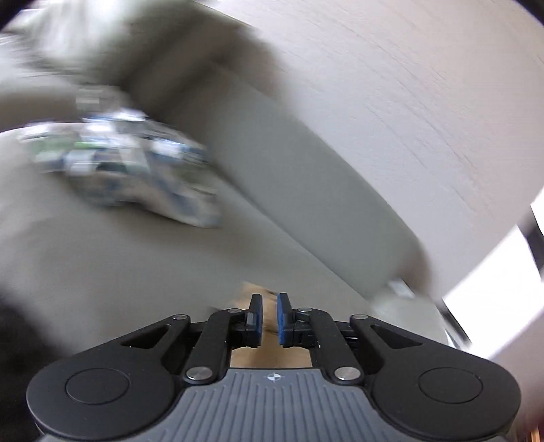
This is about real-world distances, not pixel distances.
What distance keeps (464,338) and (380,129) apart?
109.8 centimetres

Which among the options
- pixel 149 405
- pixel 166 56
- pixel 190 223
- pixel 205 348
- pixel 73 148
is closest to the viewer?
pixel 149 405

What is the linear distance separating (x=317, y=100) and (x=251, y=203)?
40.7 centimetres

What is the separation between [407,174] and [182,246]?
0.713 m

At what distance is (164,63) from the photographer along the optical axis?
1.755 ft

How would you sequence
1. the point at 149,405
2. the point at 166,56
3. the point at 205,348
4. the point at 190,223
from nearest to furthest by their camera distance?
1. the point at 149,405
2. the point at 205,348
3. the point at 190,223
4. the point at 166,56

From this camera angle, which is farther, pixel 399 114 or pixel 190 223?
pixel 399 114

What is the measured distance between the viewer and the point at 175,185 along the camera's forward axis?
0.352 metres

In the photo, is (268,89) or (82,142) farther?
(268,89)

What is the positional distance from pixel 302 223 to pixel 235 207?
21.3cm

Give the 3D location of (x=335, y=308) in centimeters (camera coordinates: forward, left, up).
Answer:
(49.4, -12.3, -14.3)

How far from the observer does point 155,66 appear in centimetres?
52.5

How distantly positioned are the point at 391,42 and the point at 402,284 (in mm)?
796

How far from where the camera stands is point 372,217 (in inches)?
26.44

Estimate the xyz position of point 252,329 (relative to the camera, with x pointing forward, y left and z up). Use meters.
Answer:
(0.094, 0.009, -0.035)

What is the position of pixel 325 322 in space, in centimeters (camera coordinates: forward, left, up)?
(9.3, -1.9, -3.2)

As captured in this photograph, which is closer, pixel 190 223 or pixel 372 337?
pixel 372 337

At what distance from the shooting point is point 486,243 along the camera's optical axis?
2.342 feet

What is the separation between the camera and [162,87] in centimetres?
58.1

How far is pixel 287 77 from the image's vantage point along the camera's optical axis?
694 mm

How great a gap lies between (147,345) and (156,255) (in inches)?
9.41

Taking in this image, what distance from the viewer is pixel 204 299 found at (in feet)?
0.966

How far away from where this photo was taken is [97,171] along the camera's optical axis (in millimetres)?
252
